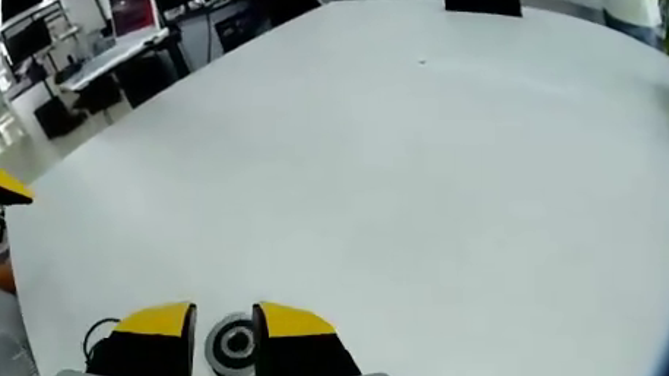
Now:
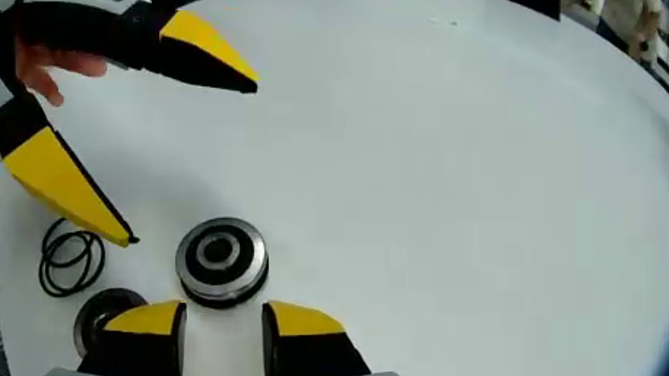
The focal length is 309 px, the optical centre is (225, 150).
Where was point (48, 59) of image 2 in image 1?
moved
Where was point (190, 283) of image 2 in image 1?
[219, 369]
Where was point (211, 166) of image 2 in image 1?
[218, 262]
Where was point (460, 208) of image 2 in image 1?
[441, 260]
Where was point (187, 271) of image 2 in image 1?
[215, 359]
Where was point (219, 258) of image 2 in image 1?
[239, 348]
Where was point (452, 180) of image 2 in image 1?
[431, 236]
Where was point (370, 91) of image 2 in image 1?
[350, 162]
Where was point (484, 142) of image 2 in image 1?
[460, 188]
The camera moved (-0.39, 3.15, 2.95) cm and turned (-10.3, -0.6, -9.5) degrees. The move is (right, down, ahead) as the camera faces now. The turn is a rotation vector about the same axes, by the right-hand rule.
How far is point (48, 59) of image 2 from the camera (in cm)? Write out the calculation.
In image 1: it moved, so can't triangulate
Depth by eye ~ 16.9 cm
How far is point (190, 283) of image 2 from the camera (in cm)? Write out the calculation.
In image 1: (219, 369)
Lens distortion: too large to triangulate
Depth by eye ~ 12.4 cm
